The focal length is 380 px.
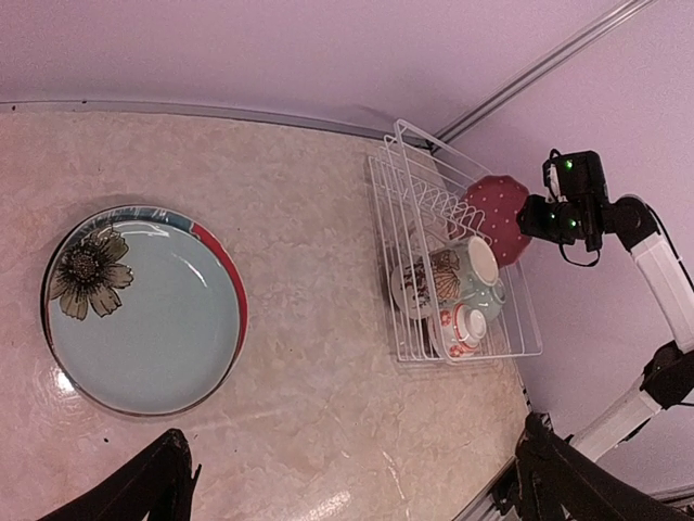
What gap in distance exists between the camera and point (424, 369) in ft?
1.941

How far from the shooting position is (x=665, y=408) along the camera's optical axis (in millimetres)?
396

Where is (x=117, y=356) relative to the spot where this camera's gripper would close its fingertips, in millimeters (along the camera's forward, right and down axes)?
(209, -215, 37)

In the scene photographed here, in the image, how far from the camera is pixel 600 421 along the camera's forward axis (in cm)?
49.6

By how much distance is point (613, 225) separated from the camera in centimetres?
43.3

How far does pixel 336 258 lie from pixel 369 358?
6.01 inches

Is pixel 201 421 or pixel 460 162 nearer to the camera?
pixel 201 421

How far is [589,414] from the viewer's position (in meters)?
0.706

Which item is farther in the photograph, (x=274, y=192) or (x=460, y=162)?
(x=460, y=162)

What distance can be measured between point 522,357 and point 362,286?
48.9 cm

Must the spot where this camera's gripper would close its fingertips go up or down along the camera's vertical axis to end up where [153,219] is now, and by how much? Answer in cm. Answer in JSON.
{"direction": "up", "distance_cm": 9.5}

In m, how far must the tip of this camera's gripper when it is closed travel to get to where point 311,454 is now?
0.373

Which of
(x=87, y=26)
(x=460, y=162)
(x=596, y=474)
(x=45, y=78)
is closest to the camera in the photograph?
(x=596, y=474)

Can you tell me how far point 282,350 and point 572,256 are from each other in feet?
2.084

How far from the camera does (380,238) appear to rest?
25.43 inches

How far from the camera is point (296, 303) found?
0.493 metres

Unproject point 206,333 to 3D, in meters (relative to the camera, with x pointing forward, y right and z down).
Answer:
(0.367, -0.143, 0.073)

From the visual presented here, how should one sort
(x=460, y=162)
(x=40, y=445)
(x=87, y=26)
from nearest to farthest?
(x=40, y=445) → (x=87, y=26) → (x=460, y=162)

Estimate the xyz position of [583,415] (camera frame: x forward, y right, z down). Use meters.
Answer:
(0.715, 0.540, 0.352)

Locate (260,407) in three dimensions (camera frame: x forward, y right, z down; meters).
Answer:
(0.405, -0.099, 0.165)

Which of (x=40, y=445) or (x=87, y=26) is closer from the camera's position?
(x=40, y=445)

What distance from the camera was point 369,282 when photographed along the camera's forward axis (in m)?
0.588

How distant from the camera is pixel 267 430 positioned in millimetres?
399

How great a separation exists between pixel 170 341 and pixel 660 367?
0.626 m

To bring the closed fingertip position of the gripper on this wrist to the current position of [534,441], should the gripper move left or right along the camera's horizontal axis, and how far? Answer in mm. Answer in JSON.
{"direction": "right", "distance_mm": 47}

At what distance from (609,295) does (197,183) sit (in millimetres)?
786

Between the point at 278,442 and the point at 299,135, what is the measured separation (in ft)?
1.559
